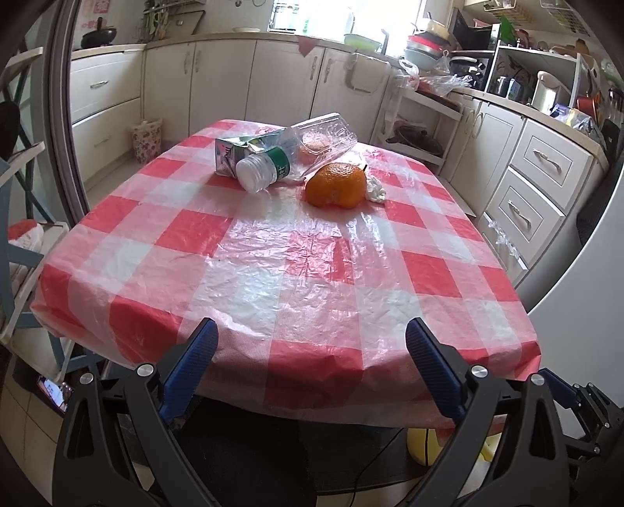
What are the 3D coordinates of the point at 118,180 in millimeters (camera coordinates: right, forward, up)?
(-1071, 976, 408)

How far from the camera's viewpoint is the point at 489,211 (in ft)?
2.474

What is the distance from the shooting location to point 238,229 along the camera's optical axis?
0.670 feet

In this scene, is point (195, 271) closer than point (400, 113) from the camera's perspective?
Yes

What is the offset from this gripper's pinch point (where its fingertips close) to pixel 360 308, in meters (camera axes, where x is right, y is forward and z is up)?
(0.035, 0.033, -0.004)

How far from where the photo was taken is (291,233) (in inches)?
8.47

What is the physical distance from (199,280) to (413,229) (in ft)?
0.769

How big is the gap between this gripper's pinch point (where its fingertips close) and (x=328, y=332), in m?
0.022

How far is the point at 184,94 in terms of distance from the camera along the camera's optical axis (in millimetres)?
1061

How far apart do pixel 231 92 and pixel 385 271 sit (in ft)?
4.562

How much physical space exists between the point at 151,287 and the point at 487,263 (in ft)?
1.157

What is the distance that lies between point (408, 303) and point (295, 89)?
51.89 inches

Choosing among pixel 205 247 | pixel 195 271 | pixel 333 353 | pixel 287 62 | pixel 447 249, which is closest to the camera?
pixel 333 353

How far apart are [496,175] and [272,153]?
93.8cm

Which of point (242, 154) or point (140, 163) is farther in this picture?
point (140, 163)

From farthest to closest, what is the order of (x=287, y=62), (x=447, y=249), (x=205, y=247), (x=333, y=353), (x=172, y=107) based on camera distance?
(x=172, y=107)
(x=287, y=62)
(x=447, y=249)
(x=205, y=247)
(x=333, y=353)

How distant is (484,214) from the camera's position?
2.561 ft

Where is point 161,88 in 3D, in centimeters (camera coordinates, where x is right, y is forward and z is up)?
(-92.5, 100.5, 102.0)

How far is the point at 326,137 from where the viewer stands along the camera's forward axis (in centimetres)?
27.1

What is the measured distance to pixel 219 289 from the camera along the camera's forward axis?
5.95 inches

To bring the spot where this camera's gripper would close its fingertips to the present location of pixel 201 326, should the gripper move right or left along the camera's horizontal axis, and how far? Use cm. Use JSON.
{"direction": "left", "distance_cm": 5.0}

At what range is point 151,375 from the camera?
6.0 centimetres

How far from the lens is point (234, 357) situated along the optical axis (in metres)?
0.119

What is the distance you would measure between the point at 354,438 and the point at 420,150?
1.237 m

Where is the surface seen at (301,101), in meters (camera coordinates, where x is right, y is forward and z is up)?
(-0.052, 1.141, 0.839)

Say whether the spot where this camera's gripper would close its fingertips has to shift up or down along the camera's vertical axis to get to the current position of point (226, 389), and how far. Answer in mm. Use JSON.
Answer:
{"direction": "down", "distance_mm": 50}

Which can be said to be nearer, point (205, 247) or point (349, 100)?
point (205, 247)
